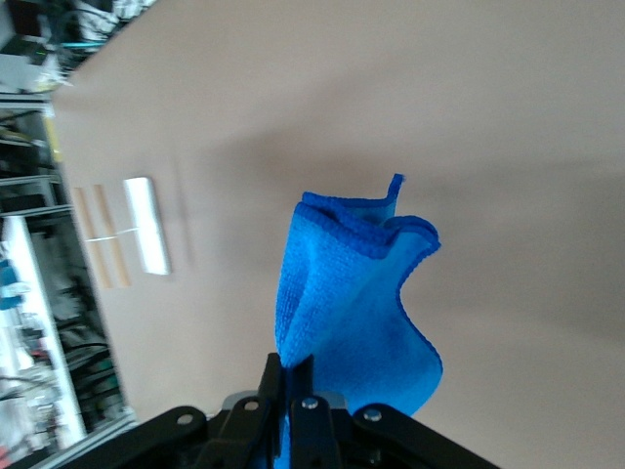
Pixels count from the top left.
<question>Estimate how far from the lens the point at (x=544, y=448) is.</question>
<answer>approximately 40.9 centimetres</answer>
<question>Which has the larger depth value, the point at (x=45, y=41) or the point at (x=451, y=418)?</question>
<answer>the point at (x=45, y=41)</answer>
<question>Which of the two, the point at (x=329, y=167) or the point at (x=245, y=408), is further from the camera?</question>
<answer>the point at (x=329, y=167)</answer>
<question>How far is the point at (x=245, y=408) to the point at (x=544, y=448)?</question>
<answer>approximately 43.9 centimetres</answer>
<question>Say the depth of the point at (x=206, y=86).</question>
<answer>approximately 62.1 centimetres</answer>
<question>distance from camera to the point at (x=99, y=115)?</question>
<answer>approximately 87.6 centimetres</answer>
